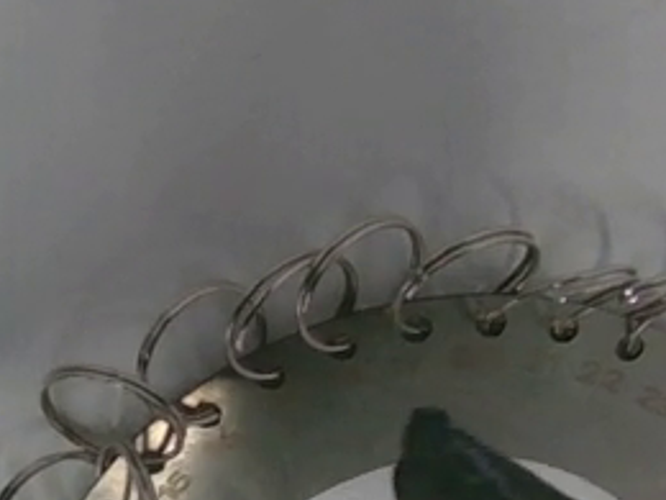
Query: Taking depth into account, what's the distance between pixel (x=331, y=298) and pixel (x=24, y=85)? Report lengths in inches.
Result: It comes to 2.2 inches.
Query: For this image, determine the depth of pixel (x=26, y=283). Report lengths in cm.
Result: Roughly 15.7 centimetres from the viewpoint.
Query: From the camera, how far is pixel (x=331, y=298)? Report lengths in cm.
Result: Its depth is about 16.9 centimetres.
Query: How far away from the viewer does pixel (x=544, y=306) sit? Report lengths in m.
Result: About 0.177 metres.
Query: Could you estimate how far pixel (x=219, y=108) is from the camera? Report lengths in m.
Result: The camera is 0.155 metres from pixel (x=219, y=108).
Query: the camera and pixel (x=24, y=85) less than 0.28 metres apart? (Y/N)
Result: Y
